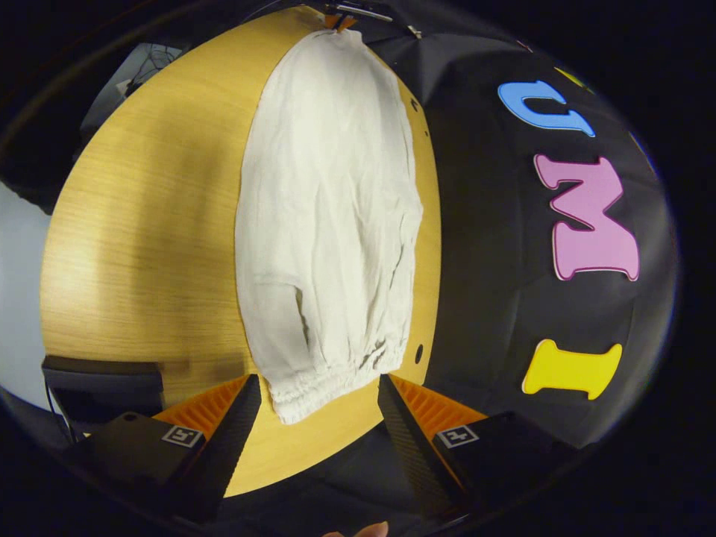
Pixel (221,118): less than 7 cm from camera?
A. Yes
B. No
B.
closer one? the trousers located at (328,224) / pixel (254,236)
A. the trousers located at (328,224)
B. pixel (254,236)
B.
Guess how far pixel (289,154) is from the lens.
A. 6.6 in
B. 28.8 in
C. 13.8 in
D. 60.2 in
A.
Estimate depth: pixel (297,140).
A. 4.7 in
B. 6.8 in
B.
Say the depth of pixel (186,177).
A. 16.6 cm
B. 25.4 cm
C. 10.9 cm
C.
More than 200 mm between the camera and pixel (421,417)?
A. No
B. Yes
A.
